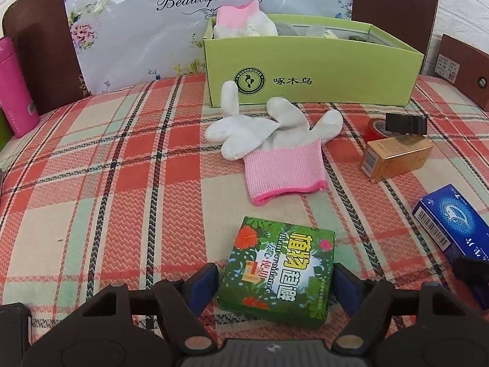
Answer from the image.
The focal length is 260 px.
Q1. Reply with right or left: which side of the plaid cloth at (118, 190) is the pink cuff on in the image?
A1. right

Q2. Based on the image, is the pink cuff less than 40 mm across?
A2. no

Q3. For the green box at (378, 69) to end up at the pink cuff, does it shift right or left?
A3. left

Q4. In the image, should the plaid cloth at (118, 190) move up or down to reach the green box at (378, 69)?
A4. up

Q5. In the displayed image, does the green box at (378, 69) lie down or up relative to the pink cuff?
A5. up

